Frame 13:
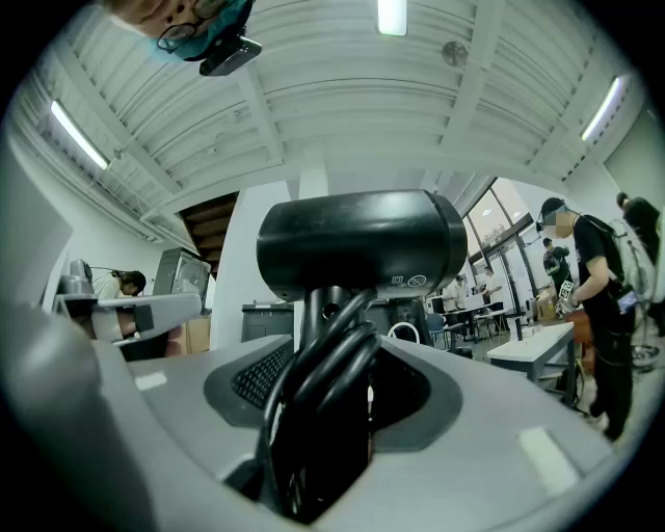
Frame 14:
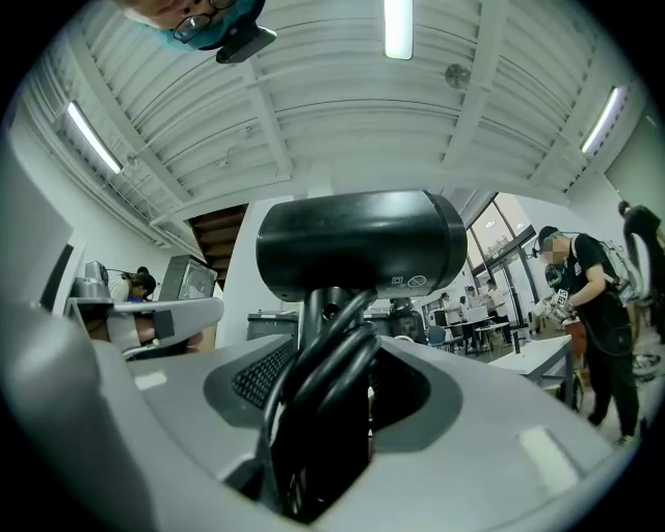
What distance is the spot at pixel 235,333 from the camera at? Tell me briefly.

Somewhere near 122.7 cm.

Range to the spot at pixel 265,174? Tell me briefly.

About 164.4 cm from the camera.

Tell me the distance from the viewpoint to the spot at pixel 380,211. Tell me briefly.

Somewhere near 10.2 cm.

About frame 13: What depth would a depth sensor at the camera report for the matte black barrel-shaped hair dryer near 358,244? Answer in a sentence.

It's 10.0 cm away.

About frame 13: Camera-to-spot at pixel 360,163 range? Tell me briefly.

Depth: 153.0 cm.

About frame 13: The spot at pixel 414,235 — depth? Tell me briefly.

9.7 cm from the camera.

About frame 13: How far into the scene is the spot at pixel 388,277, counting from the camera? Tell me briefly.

Maybe 10.5 cm.

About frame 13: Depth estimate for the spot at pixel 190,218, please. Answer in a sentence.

It's 206.7 cm away.

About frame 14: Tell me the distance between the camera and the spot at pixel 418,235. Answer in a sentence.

The camera is 9.7 cm from the spot at pixel 418,235.

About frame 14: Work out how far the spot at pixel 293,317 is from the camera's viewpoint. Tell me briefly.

126.3 cm or so.

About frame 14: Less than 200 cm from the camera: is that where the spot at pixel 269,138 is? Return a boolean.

True

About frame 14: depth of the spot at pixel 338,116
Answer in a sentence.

That's 120.2 cm.

